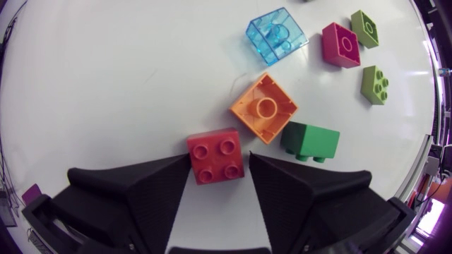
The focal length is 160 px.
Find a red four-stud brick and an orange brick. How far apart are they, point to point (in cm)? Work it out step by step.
Red four-stud brick: pixel (215, 156), depth ≈ 9.4 cm
Orange brick: pixel (263, 106), depth ≈ 9.8 cm
Offset in the image plane ≈ 4.3 cm
Depth offset = 9.8 − 9.4 = 0.4 cm
Distance = √(offset in the image plane² + depth offset²) = √(4.3² + 0.4²) = 4.3 cm
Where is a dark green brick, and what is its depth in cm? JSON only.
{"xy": [310, 140], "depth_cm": 8.5}
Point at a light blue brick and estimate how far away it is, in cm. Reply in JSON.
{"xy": [277, 34], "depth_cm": 9.1}
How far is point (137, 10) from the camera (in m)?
0.104
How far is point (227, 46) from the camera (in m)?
0.109
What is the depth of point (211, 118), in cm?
11.2
